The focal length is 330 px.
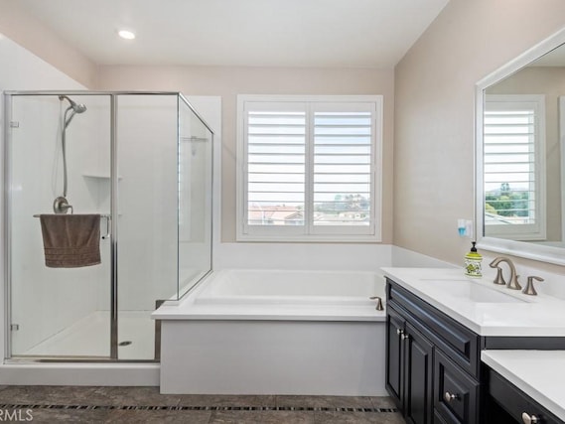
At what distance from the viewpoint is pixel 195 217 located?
2810mm

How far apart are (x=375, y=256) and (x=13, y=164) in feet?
10.2

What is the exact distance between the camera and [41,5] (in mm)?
2341

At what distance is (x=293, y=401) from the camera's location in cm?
204

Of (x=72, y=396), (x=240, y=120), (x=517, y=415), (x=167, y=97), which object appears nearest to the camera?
(x=517, y=415)

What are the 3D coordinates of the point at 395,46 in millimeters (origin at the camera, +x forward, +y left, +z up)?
(2898, -987, 1448)

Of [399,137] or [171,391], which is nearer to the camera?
[171,391]

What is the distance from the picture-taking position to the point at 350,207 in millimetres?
3347

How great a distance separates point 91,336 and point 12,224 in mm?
1029

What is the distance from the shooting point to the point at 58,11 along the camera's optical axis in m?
2.41

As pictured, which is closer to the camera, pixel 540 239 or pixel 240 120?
pixel 540 239

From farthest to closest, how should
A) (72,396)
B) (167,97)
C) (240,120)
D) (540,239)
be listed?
1. (240,120)
2. (167,97)
3. (72,396)
4. (540,239)

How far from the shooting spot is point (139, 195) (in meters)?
2.94

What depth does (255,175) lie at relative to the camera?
130 inches

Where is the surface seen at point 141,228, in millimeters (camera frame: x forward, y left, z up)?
(2903, 1244, -149)

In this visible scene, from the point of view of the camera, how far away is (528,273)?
5.16 ft

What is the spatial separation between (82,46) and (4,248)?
1.88 m

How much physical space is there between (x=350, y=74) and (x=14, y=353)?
3.63 metres

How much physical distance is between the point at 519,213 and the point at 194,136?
90.9 inches

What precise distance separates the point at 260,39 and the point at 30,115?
6.10 ft

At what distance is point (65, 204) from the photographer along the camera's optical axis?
268 cm

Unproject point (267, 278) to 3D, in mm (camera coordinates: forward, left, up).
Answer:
(3180, 144, -640)

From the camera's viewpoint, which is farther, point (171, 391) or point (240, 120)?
point (240, 120)
